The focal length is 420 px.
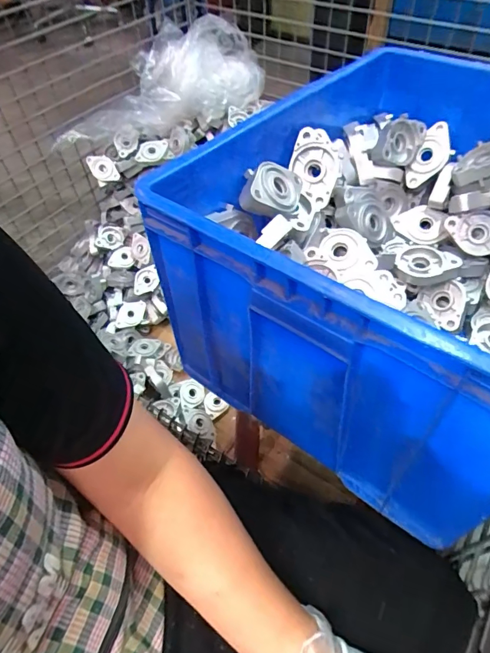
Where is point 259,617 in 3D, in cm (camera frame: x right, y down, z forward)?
(1.2, 24.1, 35.0)

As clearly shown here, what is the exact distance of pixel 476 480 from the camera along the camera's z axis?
34.1 cm

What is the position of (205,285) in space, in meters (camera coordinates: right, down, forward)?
(-0.040, -0.042, 0.430)

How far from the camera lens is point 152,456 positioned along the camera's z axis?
0.344 m

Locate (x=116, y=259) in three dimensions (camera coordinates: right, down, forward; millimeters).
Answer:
(-373, -194, 1227)

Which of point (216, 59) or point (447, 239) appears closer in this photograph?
point (447, 239)

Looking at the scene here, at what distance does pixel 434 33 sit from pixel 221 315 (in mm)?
1000

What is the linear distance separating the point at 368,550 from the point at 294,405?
0.518 feet

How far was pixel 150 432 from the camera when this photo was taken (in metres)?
0.350

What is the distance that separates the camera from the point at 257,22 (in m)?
1.150

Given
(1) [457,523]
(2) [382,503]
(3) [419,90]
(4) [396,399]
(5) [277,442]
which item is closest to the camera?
(4) [396,399]

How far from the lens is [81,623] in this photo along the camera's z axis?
1.038 ft

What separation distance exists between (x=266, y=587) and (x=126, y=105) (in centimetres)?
115.1

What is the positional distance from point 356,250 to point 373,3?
2.685ft

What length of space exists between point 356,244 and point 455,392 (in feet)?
1.004

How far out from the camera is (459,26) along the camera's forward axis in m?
0.949

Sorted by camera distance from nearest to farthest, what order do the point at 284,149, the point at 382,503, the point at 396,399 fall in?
the point at 396,399
the point at 382,503
the point at 284,149

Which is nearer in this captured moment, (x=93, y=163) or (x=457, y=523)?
(x=457, y=523)

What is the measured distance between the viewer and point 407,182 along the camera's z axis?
682 mm

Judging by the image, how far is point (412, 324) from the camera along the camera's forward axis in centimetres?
27.8

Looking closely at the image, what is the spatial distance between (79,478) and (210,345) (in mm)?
230

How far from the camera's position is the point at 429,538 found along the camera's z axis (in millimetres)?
442

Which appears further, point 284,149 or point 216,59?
point 216,59
